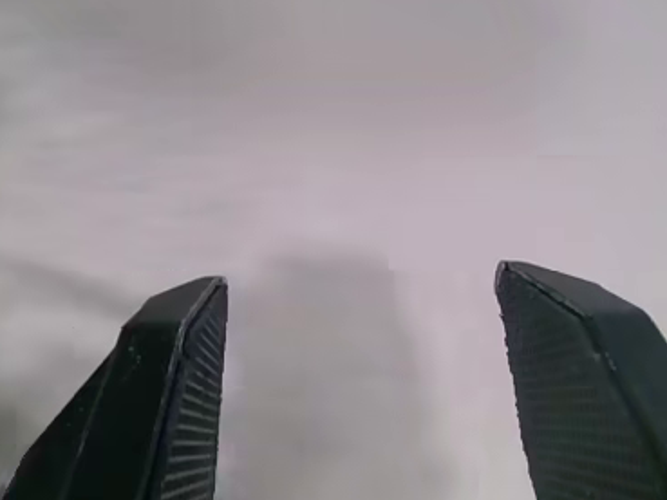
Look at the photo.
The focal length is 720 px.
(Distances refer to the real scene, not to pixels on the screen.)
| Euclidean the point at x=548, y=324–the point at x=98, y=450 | 0.052 m |
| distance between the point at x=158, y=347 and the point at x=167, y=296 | 0.016 m |
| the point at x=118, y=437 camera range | 0.066 m |
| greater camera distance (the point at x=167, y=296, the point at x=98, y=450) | the point at x=167, y=296 |
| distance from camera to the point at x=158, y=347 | 0.076 m |
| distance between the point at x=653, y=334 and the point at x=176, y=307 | 0.053 m |
